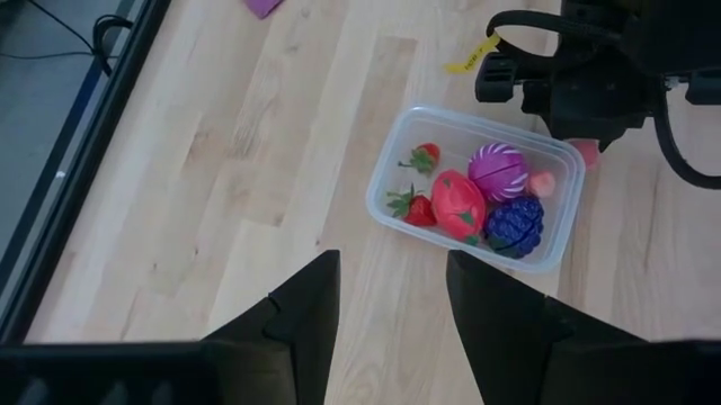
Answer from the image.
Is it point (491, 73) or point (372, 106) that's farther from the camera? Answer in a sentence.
Checking point (491, 73) against point (372, 106), the farther from the camera turns out to be point (372, 106).
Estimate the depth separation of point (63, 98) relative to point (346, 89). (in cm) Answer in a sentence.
Measured from the camera, point (63, 98) sits behind point (346, 89) by 115.8 cm.
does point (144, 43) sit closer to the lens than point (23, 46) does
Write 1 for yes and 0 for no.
1
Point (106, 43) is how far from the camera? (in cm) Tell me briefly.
The distance between the lens and point (106, 43) is 149.4 cm.
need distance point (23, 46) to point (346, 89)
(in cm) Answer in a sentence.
A straight line from point (23, 46) to point (346, 89) would be 208.3 cm long.
